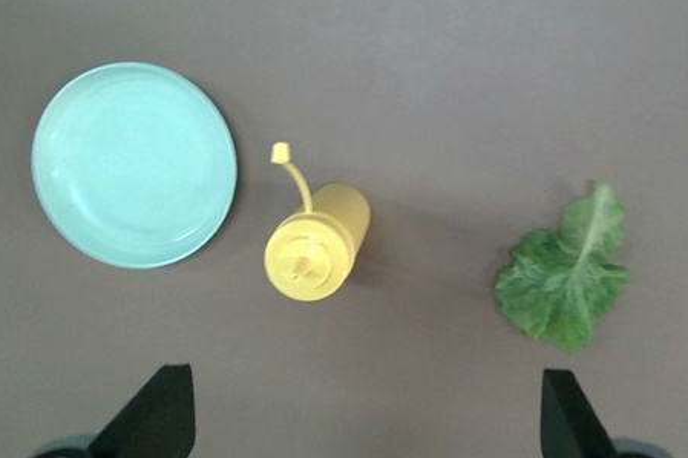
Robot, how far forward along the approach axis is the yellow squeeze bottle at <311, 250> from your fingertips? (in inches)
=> 10.0 in
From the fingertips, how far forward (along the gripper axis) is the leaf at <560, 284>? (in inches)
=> 15.8 in
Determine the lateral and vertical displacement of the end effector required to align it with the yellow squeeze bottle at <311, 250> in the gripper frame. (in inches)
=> 2.3 in to the left; 1.1 in down
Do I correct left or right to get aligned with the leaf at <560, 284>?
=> right
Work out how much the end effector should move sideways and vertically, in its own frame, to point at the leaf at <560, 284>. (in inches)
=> 6.2 in to the right; 3.9 in down
